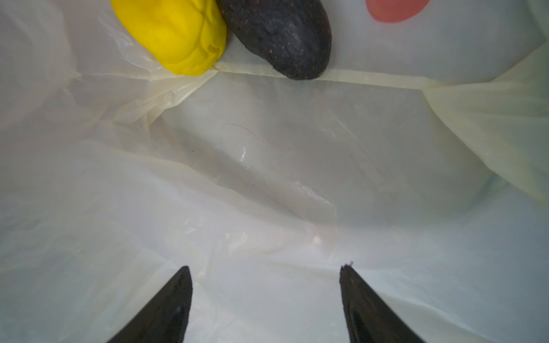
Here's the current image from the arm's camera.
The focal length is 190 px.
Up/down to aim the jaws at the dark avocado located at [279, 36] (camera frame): Up
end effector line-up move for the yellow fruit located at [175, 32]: Left by 2.3 in, then up by 4.1 in
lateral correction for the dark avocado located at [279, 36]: Right by 0.3 in
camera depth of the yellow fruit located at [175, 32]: 5.0 in
